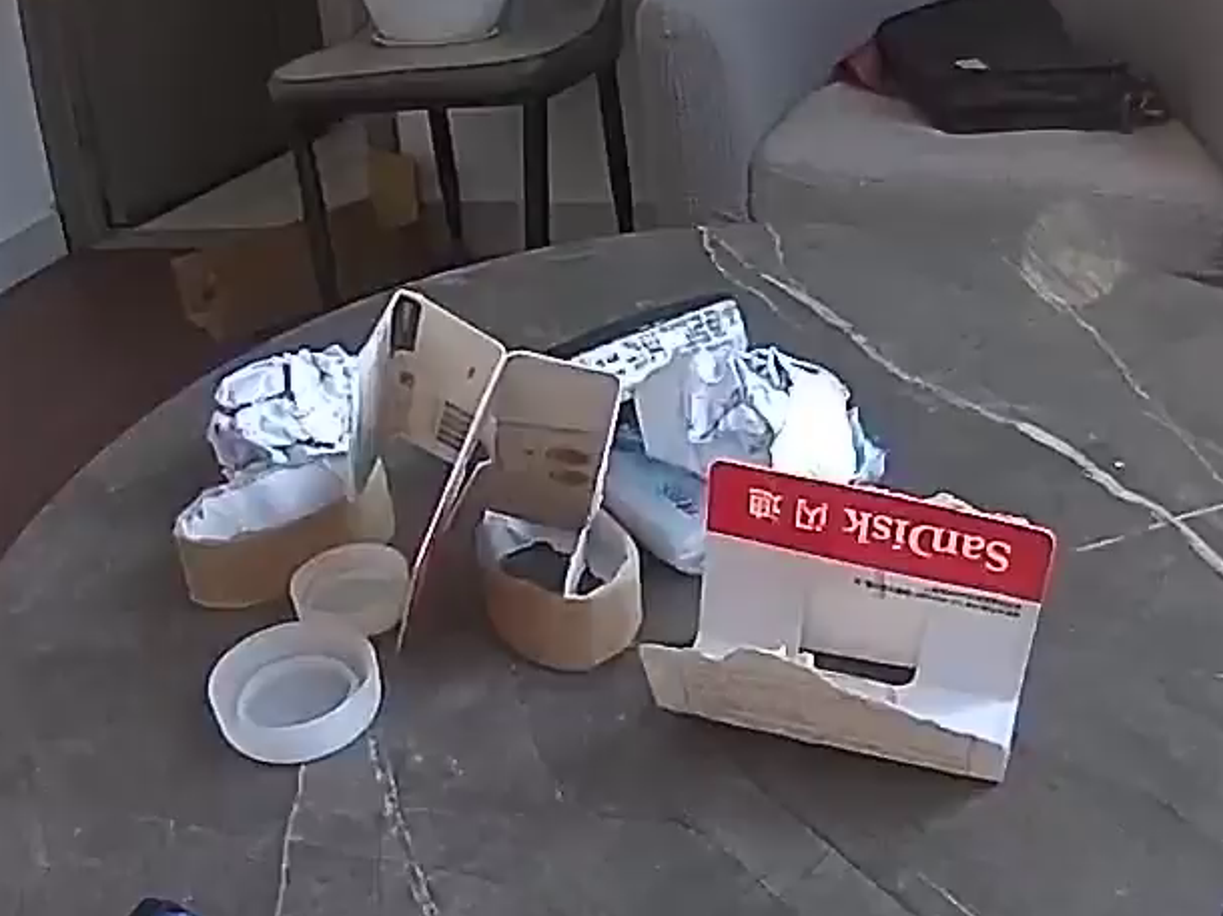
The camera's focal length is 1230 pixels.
<question>In terms of real-world dimensions, which object is larger, the red-and-white torn SanDisk card package or the white round plastic lid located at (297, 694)?</question>
<answer>the red-and-white torn SanDisk card package</answer>
<question>Imagine someone sliding the white round plastic lid over to the red-and-white torn SanDisk card package. Right or left, in the image?</question>
<answer>right</answer>
